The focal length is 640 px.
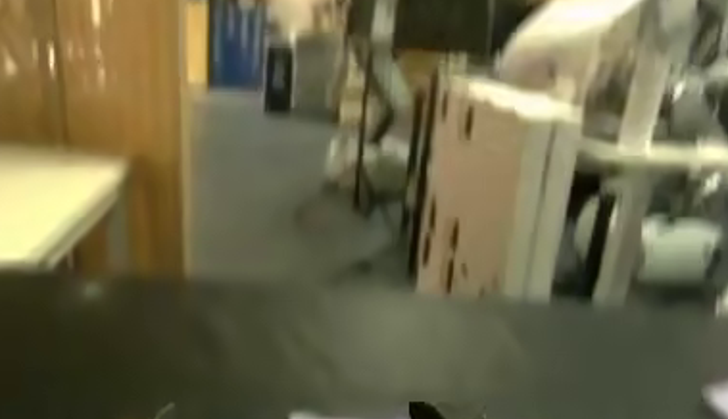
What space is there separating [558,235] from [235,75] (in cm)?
567.7

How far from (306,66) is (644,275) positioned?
4.188 metres

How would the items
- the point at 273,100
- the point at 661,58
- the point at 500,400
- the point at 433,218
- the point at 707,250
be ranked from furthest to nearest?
1. the point at 273,100
2. the point at 707,250
3. the point at 433,218
4. the point at 661,58
5. the point at 500,400

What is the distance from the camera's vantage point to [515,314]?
0.645 metres

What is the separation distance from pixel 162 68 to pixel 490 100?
77.9 cm

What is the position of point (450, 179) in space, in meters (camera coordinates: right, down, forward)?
(0.232, -0.078, 1.830)

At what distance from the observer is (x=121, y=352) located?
491 mm

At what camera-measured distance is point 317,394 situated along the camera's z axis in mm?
470

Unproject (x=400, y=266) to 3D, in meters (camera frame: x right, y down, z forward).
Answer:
(0.154, 0.256, 2.876)

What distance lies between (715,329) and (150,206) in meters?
0.888

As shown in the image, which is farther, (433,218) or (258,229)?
(258,229)

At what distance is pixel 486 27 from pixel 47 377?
1968mm

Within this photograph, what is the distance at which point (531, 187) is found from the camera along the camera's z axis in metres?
1.368

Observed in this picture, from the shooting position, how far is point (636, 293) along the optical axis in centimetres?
281.3

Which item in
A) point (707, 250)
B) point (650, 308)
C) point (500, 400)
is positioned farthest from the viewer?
point (707, 250)

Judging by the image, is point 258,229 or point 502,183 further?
point 258,229

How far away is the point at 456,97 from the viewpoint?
1.798 meters

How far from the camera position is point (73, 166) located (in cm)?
104.5

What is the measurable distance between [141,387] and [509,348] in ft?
1.051

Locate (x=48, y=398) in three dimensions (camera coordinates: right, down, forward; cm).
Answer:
(-22.9, 13.6, 42.3)

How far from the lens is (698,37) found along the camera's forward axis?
2.853 m

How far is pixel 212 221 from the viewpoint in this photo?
3260mm
